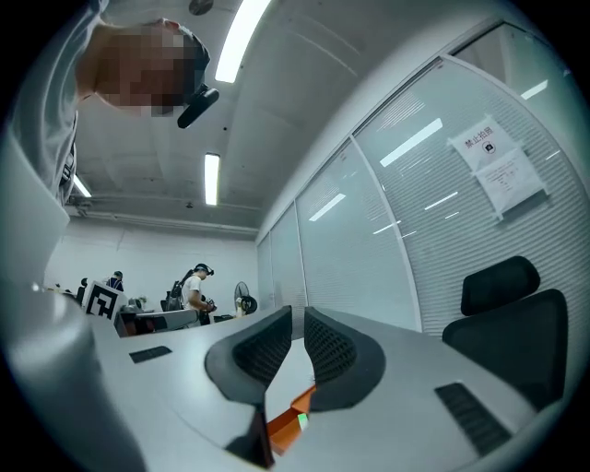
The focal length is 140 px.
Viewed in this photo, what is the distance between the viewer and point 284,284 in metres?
2.237

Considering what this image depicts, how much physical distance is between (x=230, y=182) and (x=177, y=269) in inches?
113.40

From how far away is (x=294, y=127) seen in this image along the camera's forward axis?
7.659 feet

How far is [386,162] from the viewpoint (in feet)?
2.949

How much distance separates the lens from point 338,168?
1378mm

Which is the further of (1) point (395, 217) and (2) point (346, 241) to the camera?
(2) point (346, 241)

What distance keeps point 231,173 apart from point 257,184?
756mm

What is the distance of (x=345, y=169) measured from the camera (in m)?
1.289

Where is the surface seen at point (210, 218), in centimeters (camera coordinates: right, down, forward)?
(-272.9, -51.2, 404.5)

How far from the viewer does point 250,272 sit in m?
3.954

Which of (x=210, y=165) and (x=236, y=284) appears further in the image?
(x=236, y=284)

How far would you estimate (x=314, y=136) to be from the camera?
73.29 inches

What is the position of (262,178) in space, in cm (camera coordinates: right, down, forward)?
(-88.5, -149.3, 347.1)

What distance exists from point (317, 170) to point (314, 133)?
773 mm

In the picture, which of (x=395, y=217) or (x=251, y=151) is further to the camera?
(x=251, y=151)

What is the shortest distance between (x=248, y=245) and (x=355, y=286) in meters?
3.733

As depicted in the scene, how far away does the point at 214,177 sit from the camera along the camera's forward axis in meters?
2.145

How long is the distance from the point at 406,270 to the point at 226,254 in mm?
4200

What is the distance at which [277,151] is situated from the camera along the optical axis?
2.809m

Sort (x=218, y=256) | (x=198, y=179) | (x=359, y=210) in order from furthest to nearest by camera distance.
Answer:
(x=218, y=256)
(x=198, y=179)
(x=359, y=210)

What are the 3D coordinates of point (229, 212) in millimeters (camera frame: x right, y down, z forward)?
(-2199, -740, 4302)

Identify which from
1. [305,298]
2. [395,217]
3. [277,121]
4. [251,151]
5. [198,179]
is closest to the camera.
[395,217]

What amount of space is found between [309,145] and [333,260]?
180.2 centimetres
